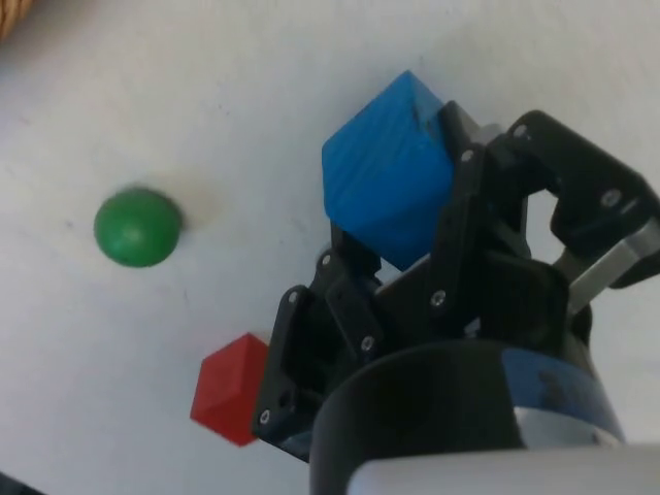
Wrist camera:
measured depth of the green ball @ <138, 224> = 32.7 cm
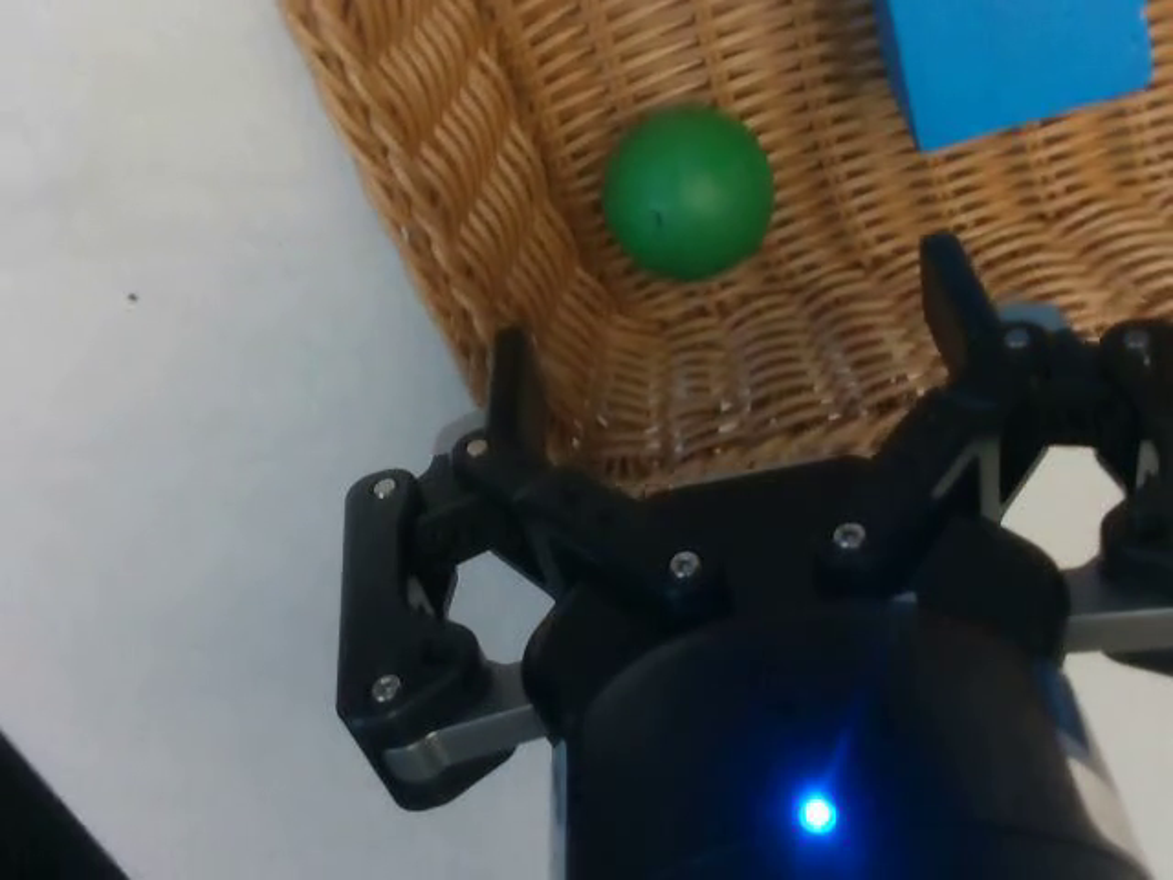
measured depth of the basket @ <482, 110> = 28.7 cm
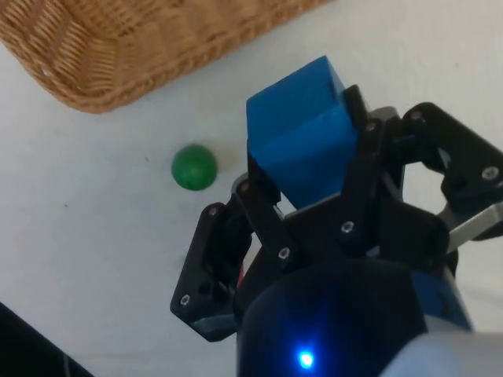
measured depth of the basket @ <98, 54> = 37.9 cm
